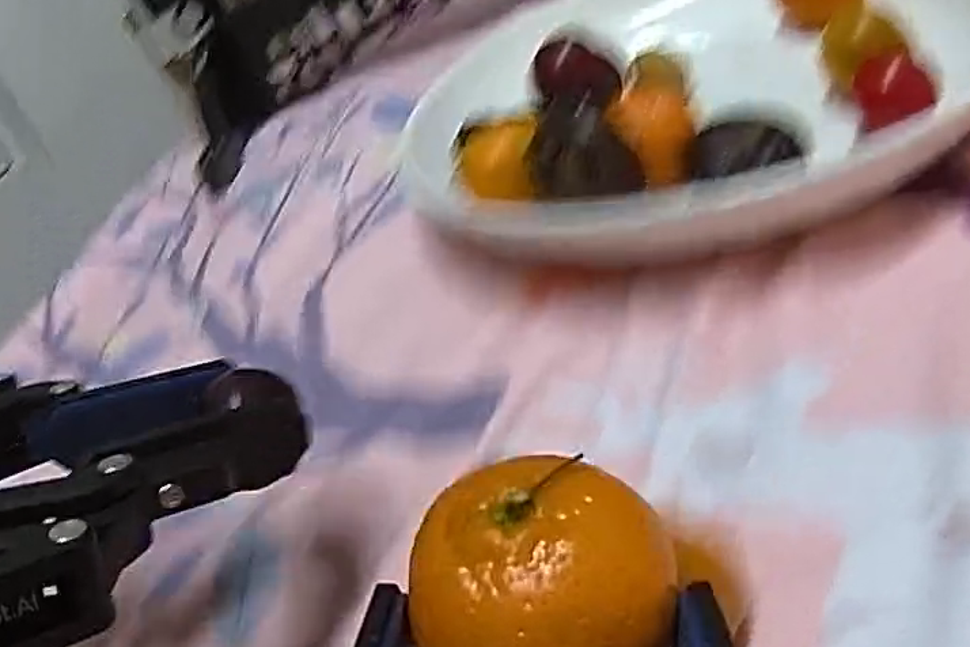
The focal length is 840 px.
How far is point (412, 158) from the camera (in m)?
0.32
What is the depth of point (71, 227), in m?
1.23
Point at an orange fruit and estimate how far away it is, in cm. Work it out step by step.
Position in the image: (542, 566)
Edges: (408, 590), (677, 590)
Span in the image = 677 - 408 = 269 px
Real span: about 4.0 cm
Distance from the camera = focal length * real span / span in the image = 840 * 4.0 / 269 = 12.5 cm
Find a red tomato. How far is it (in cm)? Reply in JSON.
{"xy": [889, 87], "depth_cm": 24.5}
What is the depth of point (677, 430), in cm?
21.6
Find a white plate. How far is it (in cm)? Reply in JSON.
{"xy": [700, 2], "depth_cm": 38.7}
